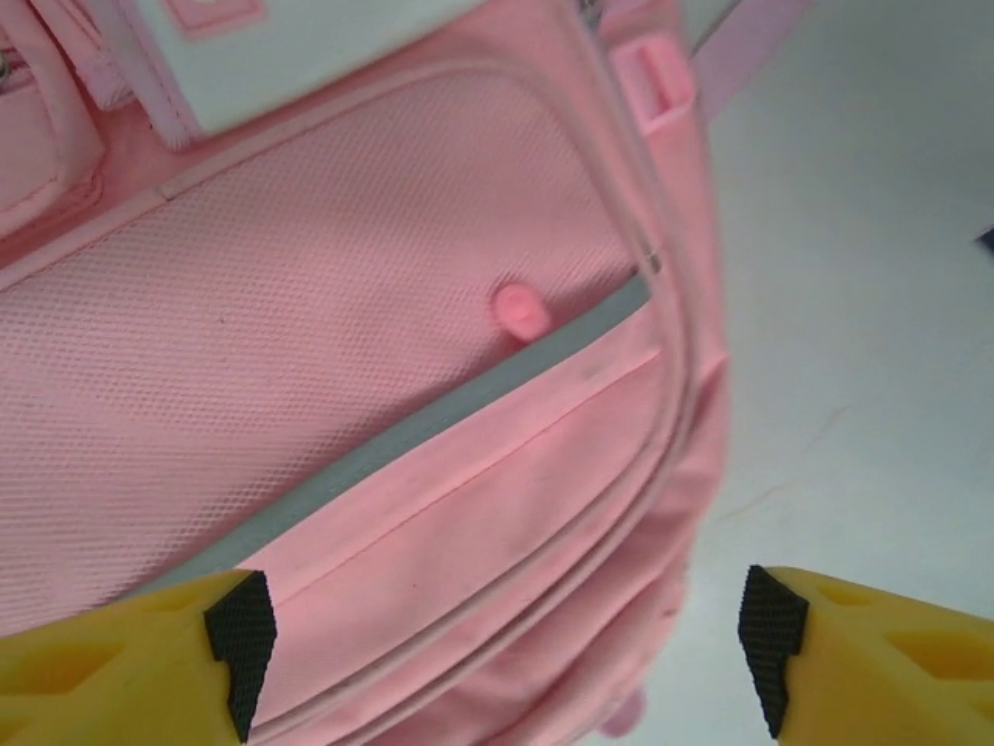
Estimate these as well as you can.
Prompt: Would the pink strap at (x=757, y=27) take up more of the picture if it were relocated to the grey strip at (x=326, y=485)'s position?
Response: yes

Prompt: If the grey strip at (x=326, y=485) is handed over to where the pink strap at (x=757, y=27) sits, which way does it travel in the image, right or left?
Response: right

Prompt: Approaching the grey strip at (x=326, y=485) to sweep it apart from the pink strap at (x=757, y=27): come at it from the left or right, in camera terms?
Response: right

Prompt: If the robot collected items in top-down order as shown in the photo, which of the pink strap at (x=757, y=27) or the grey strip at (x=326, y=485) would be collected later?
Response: the grey strip

